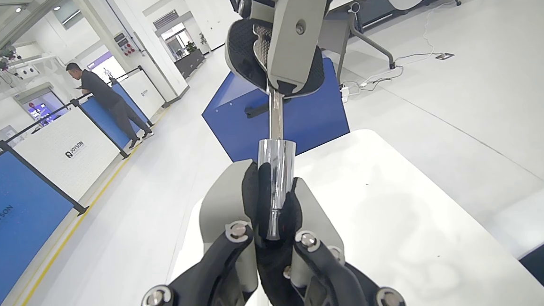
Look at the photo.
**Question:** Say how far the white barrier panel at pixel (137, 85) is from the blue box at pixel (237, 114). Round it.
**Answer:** 553 centimeters

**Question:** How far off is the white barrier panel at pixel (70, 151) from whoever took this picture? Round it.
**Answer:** 311 centimeters

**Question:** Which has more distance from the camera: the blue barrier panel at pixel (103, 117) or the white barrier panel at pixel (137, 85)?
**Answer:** The white barrier panel

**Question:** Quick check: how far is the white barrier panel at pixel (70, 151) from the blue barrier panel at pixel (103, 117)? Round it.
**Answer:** 93 centimeters

